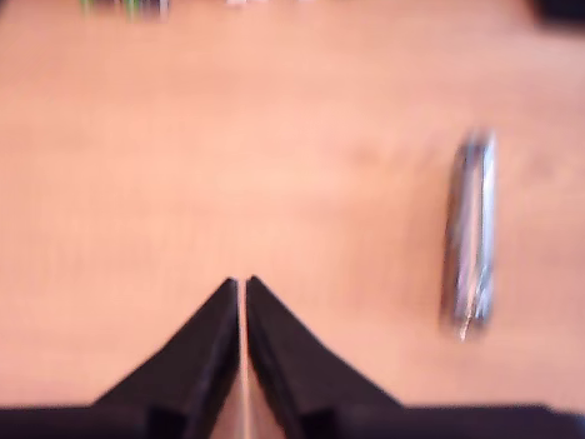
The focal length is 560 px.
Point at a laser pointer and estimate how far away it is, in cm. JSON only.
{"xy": [470, 232], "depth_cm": 25.0}
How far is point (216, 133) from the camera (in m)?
0.305
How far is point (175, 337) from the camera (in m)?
0.100
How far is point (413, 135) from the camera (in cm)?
30.7
